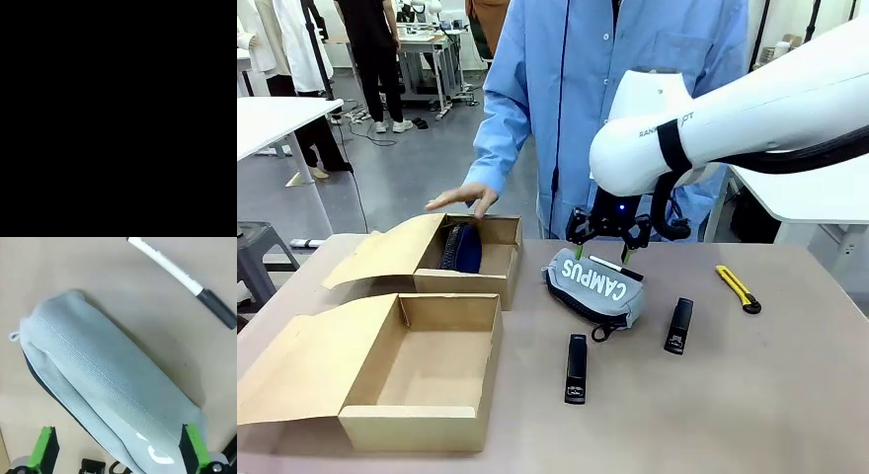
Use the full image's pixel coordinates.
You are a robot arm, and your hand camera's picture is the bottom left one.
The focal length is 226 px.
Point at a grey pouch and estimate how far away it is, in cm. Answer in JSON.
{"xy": [107, 388], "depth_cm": 17.2}
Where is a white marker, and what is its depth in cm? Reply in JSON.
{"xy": [182, 281], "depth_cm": 19.9}
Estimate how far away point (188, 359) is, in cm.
22.8
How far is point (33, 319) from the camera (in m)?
0.160
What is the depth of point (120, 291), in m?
0.217
